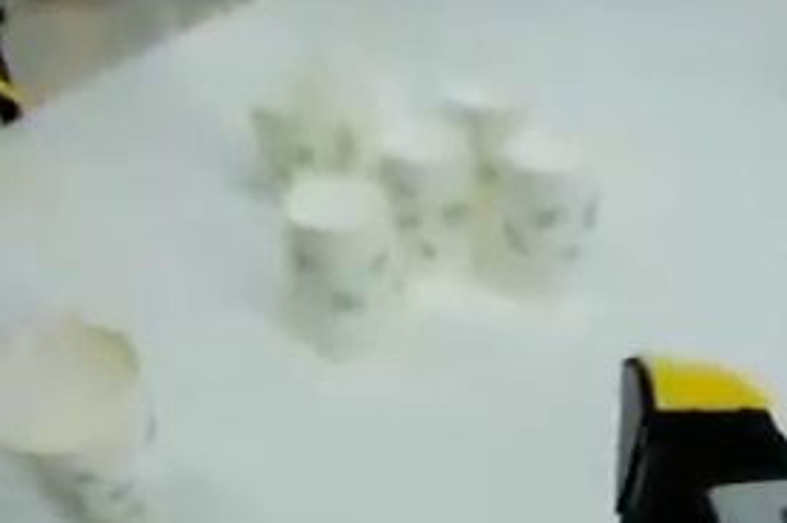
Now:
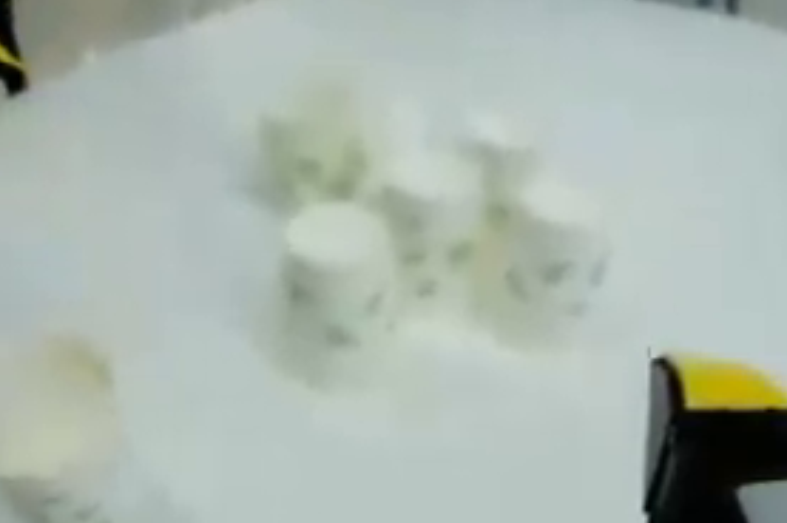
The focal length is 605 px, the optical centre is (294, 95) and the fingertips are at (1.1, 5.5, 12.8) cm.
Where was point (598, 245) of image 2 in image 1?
[586, 189]
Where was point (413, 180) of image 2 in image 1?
[403, 147]
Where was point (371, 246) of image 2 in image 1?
[369, 211]
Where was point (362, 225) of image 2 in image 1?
[358, 194]
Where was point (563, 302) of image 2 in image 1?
[557, 247]
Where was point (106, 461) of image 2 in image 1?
[134, 439]
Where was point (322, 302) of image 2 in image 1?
[327, 268]
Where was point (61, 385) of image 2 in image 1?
[87, 367]
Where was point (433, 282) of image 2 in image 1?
[430, 244]
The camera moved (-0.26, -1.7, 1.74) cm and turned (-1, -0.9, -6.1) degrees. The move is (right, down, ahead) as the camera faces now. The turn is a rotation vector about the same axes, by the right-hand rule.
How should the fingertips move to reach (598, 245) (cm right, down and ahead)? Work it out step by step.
In image 1: (586, 189)
Lens distortion: too large to triangulate
Estimated depth ≈ 27.8 cm
Right of the camera ≈ 15.7 cm
Down from the camera ≈ 7.8 cm
From the fingertips = (right, down, depth) - fingertips = (15.7, 7.8, 27.8) - (1.1, 5.5, 12.8) = (14.6, 2.3, 15.0) cm
If I closed now, would that point be between the fingertips? no
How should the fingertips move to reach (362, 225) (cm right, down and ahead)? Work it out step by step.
In image 1: (358, 194)
Lens distortion: too large to triangulate
Estimated depth ≈ 28.9 cm
Right of the camera ≈ 3.3 cm
Down from the camera ≈ 6.4 cm
From the fingertips = (right, down, depth) - fingertips = (3.3, 6.4, 28.9) - (1.1, 5.5, 12.8) = (2.2, 0.9, 16.1) cm
If I closed now, would that point be between the fingertips? no
